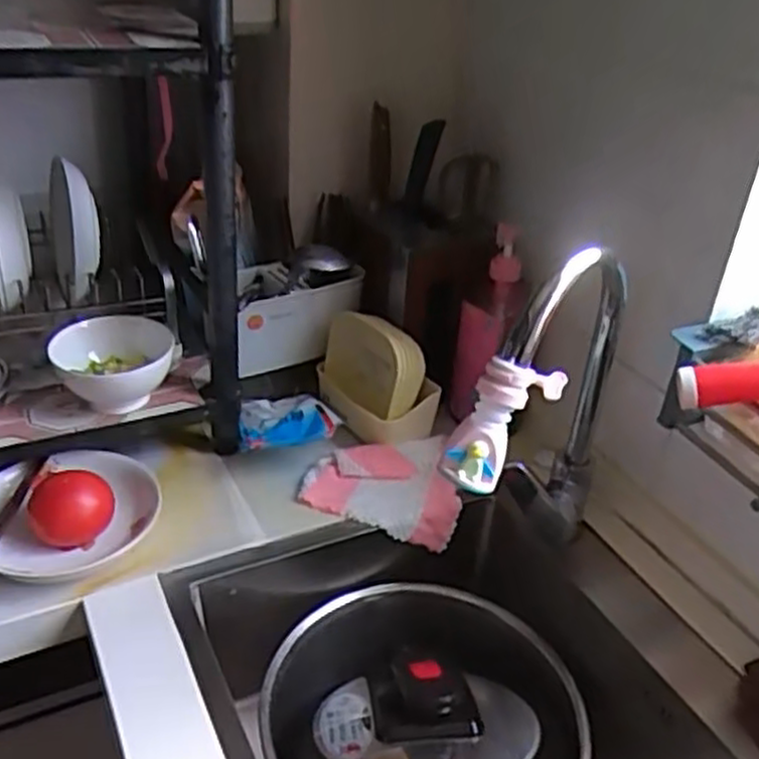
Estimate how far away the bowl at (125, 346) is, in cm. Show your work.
Endpoints: (47, 355), (174, 355)
True size: about 13.7 cm
Apparent size = 174 - 47 = 127 px
Focal length: about 800 px
Depth = focal length * true size / apparent size = 800 * 13.7 / 127 = 86.3 cm
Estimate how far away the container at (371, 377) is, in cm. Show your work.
Endpoints: (377, 316), (377, 443)
True size: about 15.4 cm
Apparent size = 443 - 316 = 127 px
Depth = focal length * true size / apparent size = 800 * 15.4 / 127 = 97.0 cm
